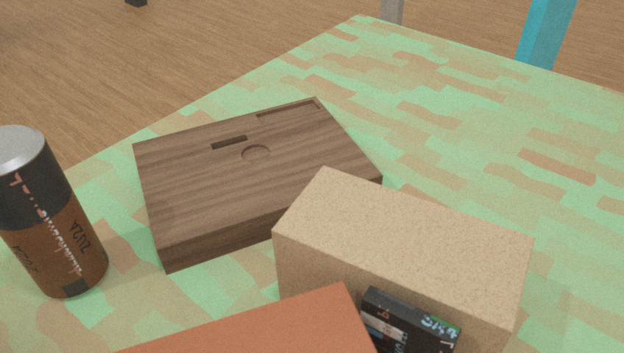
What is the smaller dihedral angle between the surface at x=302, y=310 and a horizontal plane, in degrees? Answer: 0 deg
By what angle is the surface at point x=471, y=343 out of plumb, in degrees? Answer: 0 deg
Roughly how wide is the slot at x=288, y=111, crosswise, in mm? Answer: 21 mm
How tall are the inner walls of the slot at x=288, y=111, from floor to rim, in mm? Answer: 5 mm
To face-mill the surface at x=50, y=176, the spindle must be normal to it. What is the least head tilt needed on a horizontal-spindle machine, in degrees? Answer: 0 deg
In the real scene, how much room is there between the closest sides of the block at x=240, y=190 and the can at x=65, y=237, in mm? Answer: 41 mm
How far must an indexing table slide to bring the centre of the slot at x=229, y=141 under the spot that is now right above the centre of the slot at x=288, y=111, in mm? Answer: 76 mm
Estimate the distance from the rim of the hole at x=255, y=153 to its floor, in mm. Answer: 3 mm
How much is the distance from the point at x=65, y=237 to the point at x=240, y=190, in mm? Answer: 137 mm
